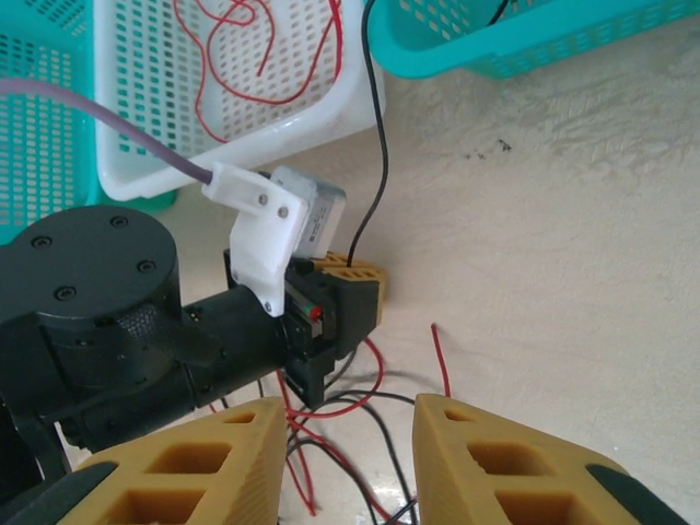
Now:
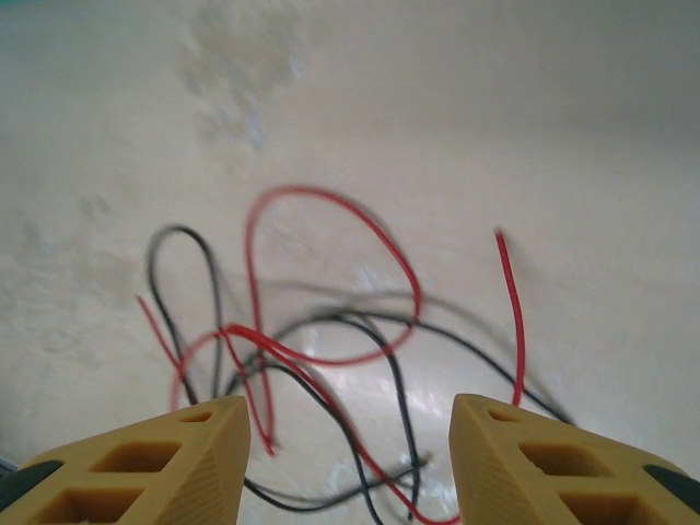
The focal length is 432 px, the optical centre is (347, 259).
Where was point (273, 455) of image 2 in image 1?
[314, 515]
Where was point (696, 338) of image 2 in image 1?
[560, 375]
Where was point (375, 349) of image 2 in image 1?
[370, 418]
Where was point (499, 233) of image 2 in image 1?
[433, 325]
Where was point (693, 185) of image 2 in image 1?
[531, 278]
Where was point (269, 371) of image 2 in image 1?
[302, 446]
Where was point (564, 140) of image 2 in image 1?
[455, 261]
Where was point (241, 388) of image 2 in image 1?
[285, 465]
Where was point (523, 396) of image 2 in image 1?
hidden
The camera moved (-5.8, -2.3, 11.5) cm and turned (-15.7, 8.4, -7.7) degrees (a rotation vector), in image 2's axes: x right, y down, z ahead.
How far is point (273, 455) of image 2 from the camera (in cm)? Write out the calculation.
In image 1: (314, 515)
Lens distortion: small
With the camera's turn undone = (314, 515) rotated by (15.7, -8.4, 7.7) degrees = (232, 369)
Parallax in y = 369 - 455 = -86 px
Pixels from centre = 369 - 259 = 110 px
Depth = (focal length · move down - pixels from centre · move ahead) / parallax = (432 · (-2.3) - 110 · 11.5) / (-86) = (-993.6 - 1265) / (-86) = -2258.6 / (-86) = 26.3 cm
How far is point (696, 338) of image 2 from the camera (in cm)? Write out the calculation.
In image 1: (560, 375)
Lens distortion: small
With the camera's turn undone = (560, 375) rotated by (15.7, -8.4, 7.7) degrees = (471, 272)
Parallax in x = 471 - 696 = -225 px
Pixels from centre = 471 - 347 = 124 px
Depth = (focal length · move right - pixels from centre · move ahead) / parallax = (432 · (-5.8) - 124 · 11.5) / (-225) = (-2505.6 - 1426) / (-225) = -3931.6 / (-225) = 17.5 cm
